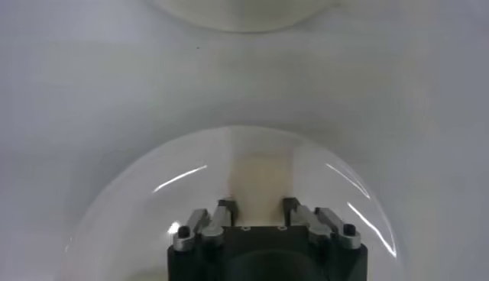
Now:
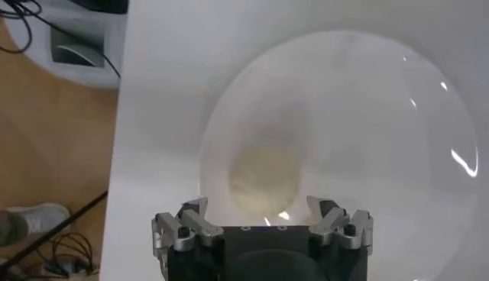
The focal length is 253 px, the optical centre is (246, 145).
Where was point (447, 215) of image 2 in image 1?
out of view
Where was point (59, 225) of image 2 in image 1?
out of view
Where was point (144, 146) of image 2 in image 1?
out of view
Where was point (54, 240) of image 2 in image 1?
out of view
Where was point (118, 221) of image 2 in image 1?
out of view
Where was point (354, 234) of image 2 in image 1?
on the gripper
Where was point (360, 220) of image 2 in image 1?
moved
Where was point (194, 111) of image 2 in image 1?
[46, 240]
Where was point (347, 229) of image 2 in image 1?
on the gripper
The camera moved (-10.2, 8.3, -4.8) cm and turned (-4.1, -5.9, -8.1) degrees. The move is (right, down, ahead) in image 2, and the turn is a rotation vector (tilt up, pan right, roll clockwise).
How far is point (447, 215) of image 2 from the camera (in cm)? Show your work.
Same point in image 1: out of view, so can't triangulate
Estimated depth ≈ 29.8 cm
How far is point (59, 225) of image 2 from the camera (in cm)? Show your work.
Same point in image 1: out of view, so can't triangulate
Estimated depth ≈ 90.6 cm
